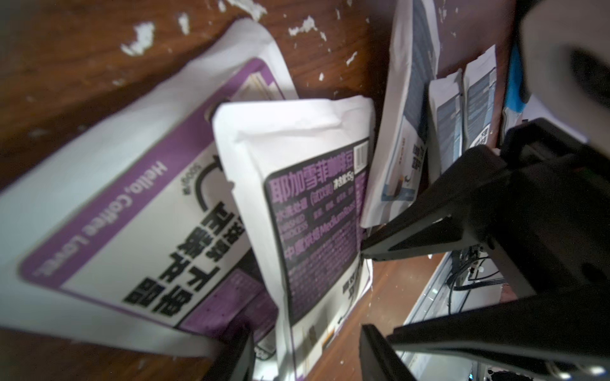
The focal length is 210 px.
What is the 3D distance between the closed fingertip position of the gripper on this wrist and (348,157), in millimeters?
75

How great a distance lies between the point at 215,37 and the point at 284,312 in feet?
0.315

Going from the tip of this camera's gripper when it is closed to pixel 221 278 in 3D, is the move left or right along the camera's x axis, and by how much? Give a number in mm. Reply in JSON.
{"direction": "left", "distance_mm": 32}

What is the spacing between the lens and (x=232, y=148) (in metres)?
0.065

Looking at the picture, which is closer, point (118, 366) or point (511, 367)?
point (118, 366)

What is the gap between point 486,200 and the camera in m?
0.107

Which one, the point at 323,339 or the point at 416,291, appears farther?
the point at 416,291

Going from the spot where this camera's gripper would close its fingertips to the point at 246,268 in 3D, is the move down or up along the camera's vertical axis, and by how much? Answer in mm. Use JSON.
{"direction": "up", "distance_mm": 27}

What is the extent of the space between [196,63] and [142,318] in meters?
0.077

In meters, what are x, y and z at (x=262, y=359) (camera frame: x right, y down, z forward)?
(-0.020, 0.066, 0.099)

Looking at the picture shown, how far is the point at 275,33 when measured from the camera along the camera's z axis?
81mm

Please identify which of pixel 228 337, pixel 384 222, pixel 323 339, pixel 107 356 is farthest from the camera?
pixel 384 222

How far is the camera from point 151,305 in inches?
2.70

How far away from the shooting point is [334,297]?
0.112 m

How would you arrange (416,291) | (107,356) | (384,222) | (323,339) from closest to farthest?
(107,356) → (323,339) → (384,222) → (416,291)

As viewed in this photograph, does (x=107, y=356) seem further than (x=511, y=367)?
No

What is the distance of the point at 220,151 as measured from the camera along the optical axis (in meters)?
0.063

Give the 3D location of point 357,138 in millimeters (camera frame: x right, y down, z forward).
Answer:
(26, -31, 105)

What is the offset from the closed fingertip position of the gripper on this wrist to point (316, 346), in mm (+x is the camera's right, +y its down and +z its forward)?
(5, 16, 13)

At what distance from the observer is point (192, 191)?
69 mm

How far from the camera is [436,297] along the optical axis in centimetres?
27.5

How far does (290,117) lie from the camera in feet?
0.256

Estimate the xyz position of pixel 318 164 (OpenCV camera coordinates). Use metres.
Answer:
(0.005, -0.016, 0.086)

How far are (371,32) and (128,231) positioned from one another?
0.136m

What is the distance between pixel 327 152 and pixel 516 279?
0.399ft

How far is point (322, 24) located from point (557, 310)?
0.132 meters

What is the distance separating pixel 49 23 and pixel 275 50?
58 millimetres
